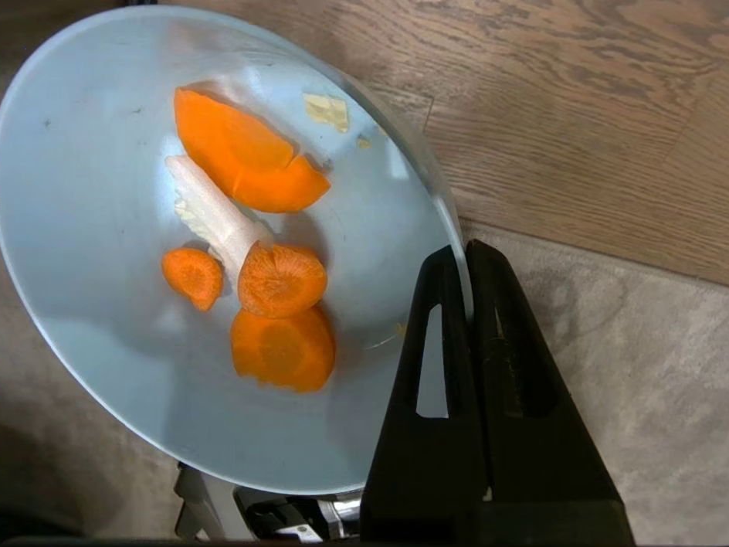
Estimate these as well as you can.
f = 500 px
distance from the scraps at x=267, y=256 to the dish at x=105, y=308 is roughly 2 in
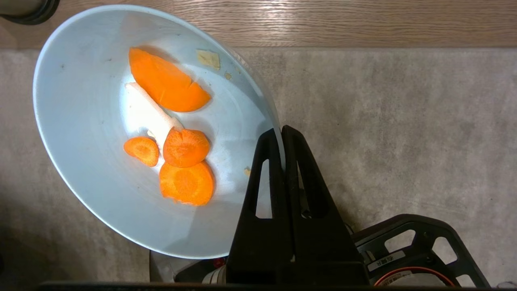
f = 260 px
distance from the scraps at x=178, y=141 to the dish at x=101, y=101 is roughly 2 in
